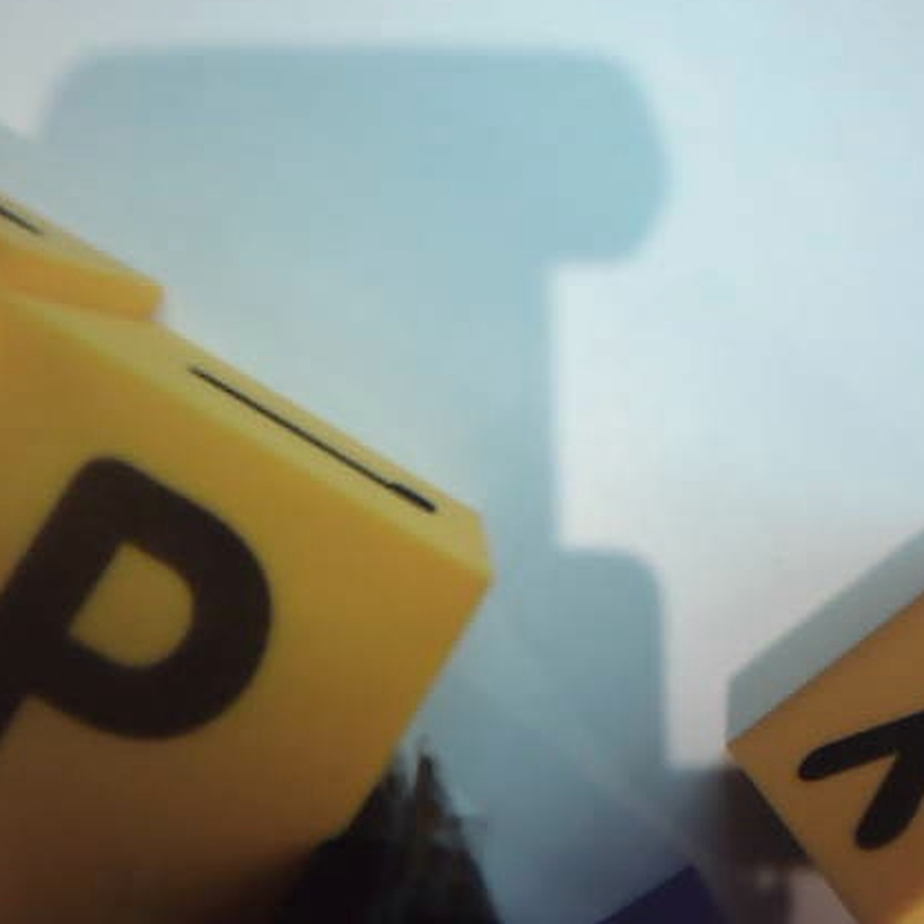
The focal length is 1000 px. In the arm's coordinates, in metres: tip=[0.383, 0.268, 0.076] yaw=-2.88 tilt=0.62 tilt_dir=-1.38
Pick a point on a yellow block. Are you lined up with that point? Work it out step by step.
Yellow block: pixel (120, 623)
Where the gripper would land if it went straight down: (424, 681)
Gap right in the image ≈ -0.026 m
Gap up in the image ≈ 0.015 m
Image right, in the arm's axes = (cos(yaw), sin(yaw)) = (cos(-2.88), sin(-2.88)) = (-0.966, -0.259)
Image up, in the arm's axes = (-sin(yaw), cos(yaw)) = (0.259, -0.966)
Move = gap right × image right + gap up × image up = -0.026 × (-0.966, -0.259) + 0.015 × (0.259, -0.966) = (0.029, -0.008) m
Target = tip + move = (0.383, 0.268) + (0.029, -0.008) = (0.412, 0.260) m
Length of the move = √(0.029² + (-0.008)²) = 0.030 m
Lined up (within 0.02 m)? 0.030 ≥ 0.02, so no
